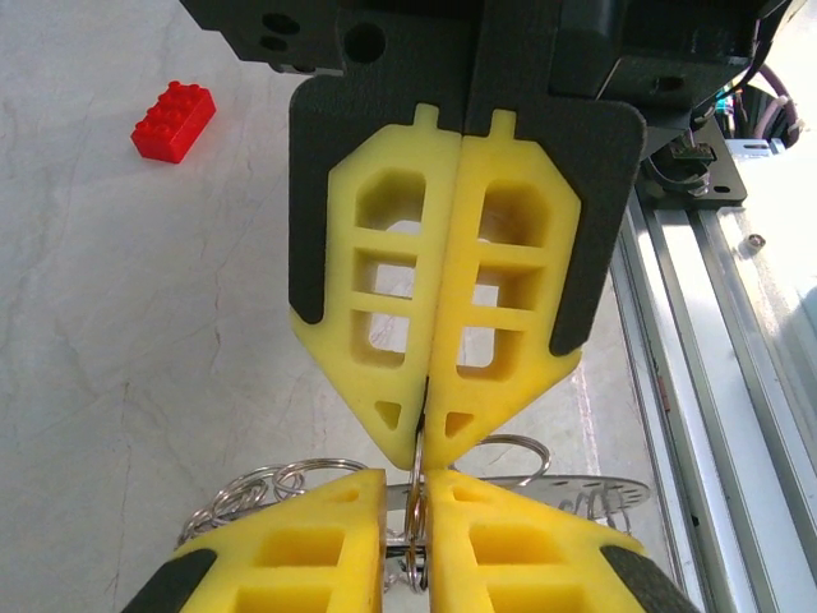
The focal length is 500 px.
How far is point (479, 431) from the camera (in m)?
0.091
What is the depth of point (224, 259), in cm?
31.9
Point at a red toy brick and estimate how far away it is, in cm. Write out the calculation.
Location: (174, 121)
Edges: (147, 157), (198, 85)
Span in the image = √((198 − 147)² + (157 − 85)²) = 88 px
Physical span ≈ 6.6 cm
Depth = focal length × physical span / span in the image = 500 × 6.6 / 88 = 37.5 cm
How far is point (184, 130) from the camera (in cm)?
36.1
